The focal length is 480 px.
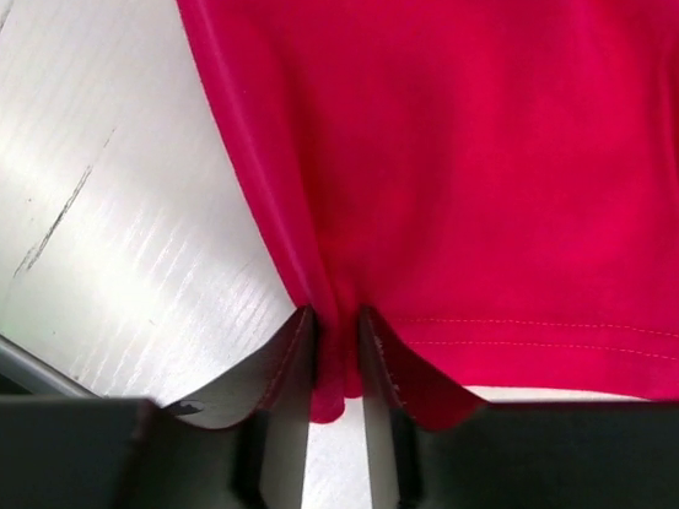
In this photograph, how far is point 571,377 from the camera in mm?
145

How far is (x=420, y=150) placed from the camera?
0.137 metres

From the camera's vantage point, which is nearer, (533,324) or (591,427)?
(591,427)

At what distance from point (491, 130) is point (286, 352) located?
82 mm

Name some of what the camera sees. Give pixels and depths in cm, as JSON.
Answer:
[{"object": "red t-shirt", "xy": [473, 141], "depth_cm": 13.5}]

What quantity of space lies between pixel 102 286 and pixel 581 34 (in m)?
0.155

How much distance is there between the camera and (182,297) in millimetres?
149

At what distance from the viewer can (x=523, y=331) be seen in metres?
0.145

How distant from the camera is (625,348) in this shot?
0.468 ft

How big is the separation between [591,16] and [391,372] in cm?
10.7

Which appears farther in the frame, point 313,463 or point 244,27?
point 313,463

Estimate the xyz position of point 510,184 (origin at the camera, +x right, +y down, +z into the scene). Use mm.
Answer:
(46, -19, 136)

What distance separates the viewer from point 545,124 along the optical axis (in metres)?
0.134

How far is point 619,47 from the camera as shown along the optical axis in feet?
0.425

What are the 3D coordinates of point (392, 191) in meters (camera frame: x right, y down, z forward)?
(0.014, -0.018, 0.139)

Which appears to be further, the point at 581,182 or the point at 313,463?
the point at 313,463

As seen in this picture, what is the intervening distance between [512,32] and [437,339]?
87 mm

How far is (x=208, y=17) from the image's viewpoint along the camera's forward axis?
0.424 feet
